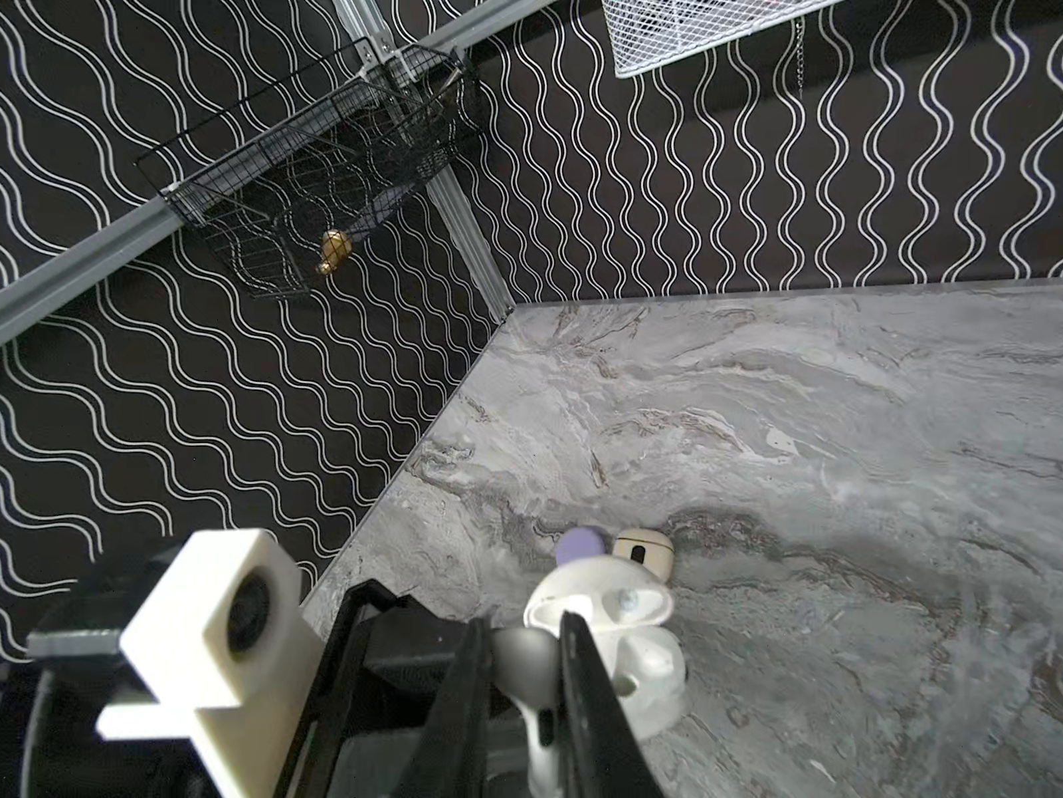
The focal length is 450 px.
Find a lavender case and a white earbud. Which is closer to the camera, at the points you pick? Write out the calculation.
Lavender case: at (579, 544), depth ≈ 43.0 cm
White earbud: at (525, 660), depth ≈ 9.1 cm
Comparison: 9.1 < 43.0
Closer to the camera: white earbud
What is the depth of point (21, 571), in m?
0.40
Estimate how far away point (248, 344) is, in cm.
53.8
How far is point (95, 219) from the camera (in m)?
0.42
